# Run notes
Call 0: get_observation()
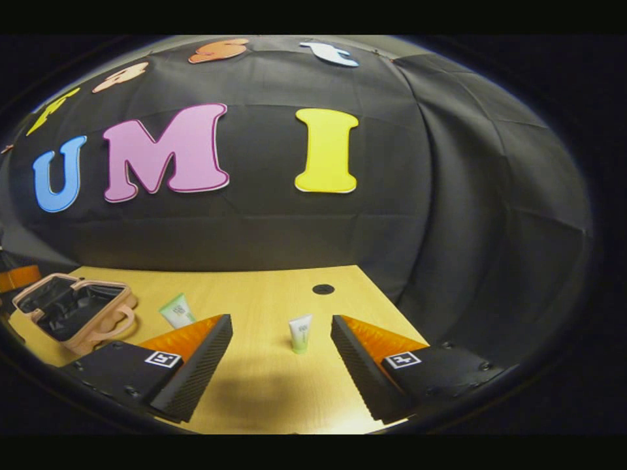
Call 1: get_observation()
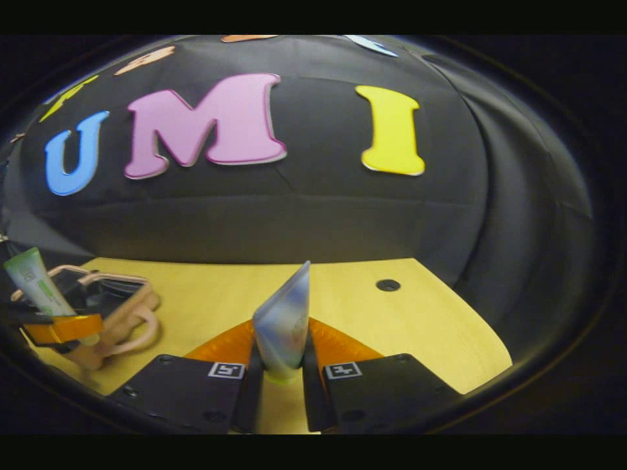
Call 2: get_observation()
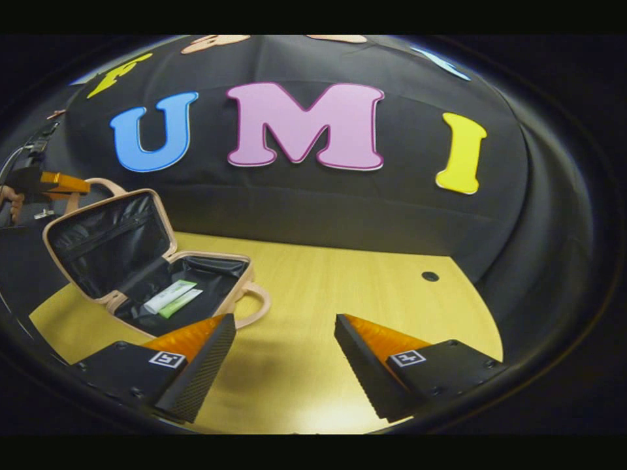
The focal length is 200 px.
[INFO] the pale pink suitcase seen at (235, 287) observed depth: 0.340 m.
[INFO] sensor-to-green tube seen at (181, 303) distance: 0.324 m.
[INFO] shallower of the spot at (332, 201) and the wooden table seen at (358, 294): The wooden table seen at (358, 294).
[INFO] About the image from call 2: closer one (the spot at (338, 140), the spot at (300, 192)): The spot at (338, 140).
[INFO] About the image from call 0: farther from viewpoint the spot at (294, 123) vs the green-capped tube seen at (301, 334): The spot at (294, 123).
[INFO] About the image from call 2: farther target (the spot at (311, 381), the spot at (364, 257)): The spot at (364, 257).
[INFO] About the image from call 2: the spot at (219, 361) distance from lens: 0.087 m.
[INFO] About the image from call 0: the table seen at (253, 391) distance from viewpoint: 0.175 m.
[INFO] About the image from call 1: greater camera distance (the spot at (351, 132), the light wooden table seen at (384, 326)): The spot at (351, 132).
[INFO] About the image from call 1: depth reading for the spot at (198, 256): 0.450 m.
